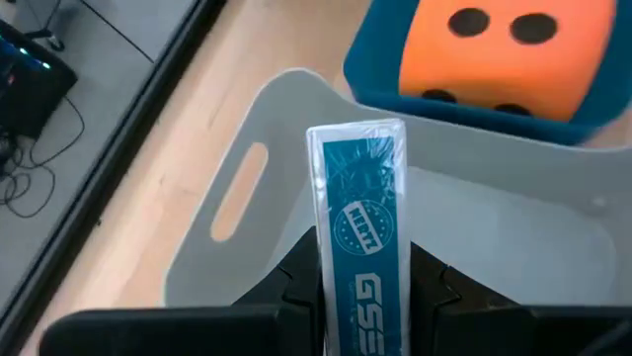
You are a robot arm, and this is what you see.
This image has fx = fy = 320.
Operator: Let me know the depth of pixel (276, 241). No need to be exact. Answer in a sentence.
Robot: Pixel (276, 241) is at a depth of 21 cm.
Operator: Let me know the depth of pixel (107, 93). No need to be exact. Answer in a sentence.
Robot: Pixel (107, 93) is at a depth of 174 cm.
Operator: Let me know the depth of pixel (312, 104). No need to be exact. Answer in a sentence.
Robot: Pixel (312, 104) is at a depth of 18 cm.
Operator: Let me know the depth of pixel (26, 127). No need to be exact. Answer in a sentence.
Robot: Pixel (26, 127) is at a depth of 171 cm.
